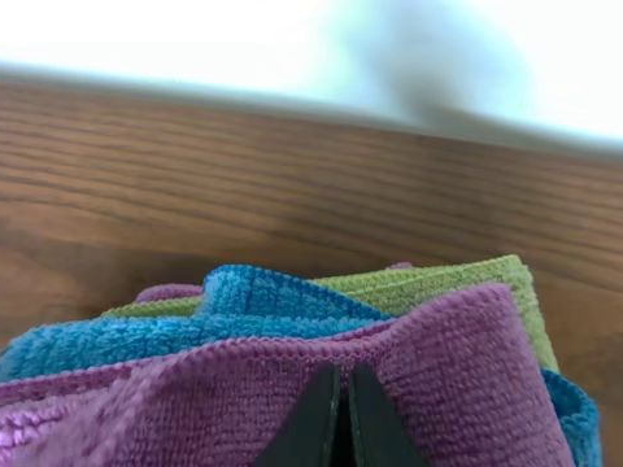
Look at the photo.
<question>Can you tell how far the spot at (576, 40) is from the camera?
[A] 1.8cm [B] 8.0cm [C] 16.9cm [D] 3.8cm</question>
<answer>C</answer>
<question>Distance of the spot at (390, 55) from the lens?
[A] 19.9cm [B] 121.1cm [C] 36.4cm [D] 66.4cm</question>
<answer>A</answer>
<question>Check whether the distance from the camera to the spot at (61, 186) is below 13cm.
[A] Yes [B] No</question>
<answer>B</answer>
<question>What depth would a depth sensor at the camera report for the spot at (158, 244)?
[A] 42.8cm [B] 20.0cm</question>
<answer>B</answer>
